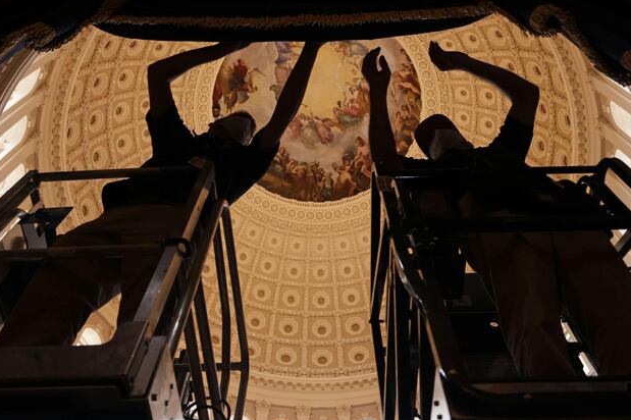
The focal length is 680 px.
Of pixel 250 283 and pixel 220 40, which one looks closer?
pixel 220 40

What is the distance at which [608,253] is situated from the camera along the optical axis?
3.19m

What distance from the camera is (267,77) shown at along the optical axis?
18.3 meters

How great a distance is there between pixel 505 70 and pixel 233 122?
1.81m

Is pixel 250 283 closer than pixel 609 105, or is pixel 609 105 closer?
pixel 609 105

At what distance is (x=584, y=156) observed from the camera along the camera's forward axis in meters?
12.3

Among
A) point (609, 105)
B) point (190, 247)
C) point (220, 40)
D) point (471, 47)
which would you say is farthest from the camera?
point (471, 47)

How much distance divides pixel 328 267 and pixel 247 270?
2.25 metres

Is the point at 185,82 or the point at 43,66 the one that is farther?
the point at 185,82

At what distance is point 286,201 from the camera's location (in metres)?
18.7

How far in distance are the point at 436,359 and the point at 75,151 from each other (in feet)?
42.4

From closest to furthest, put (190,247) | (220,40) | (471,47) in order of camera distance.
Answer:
(190,247), (220,40), (471,47)

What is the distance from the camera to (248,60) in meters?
18.0

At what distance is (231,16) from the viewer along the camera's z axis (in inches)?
196

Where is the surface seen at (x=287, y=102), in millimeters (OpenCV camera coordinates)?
(-192, -751, 4757)

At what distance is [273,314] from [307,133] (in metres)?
5.15

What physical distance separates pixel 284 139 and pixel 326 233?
2.88 metres

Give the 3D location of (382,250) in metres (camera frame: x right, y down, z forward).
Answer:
(0.43, 0.26, 4.30)

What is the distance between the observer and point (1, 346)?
9.27ft

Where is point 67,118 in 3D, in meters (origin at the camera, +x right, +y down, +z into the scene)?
(-4.86, -1.79, 13.37)

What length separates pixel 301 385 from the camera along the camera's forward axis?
1693 cm

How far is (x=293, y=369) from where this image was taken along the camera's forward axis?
56.9 ft

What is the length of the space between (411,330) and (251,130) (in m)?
1.87
